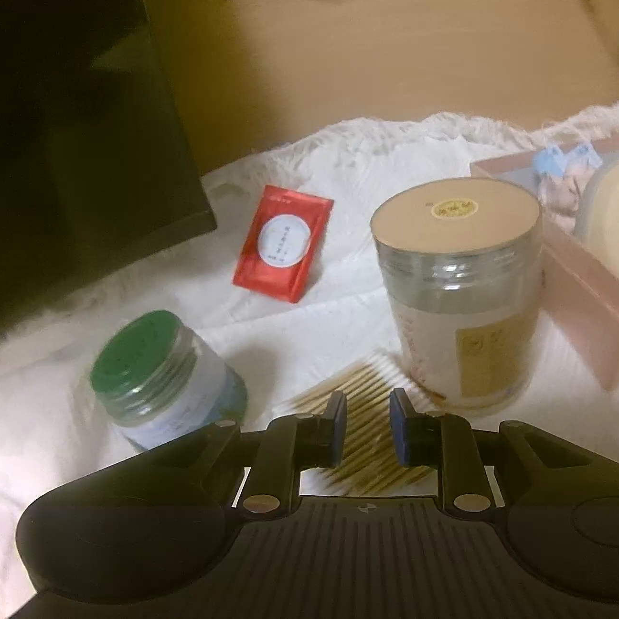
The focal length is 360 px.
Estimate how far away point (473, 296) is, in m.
0.14
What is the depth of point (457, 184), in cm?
16.0
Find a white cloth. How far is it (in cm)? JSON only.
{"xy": [270, 355], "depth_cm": 26.4}
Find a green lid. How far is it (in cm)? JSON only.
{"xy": [140, 348], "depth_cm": 17.5}
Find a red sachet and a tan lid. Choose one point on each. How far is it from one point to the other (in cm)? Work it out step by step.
Red sachet: pixel (289, 223), depth ≈ 31.7 cm
Tan lid: pixel (466, 214), depth ≈ 13.9 cm
Offset across the image ≈ 11.6 cm
Depth offset = 31.7 − 13.9 = 17.8 cm
Total distance = √(offset across the image² + depth offset²) = √(11.6² + 17.8²) = 21.2 cm
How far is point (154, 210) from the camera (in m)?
0.26
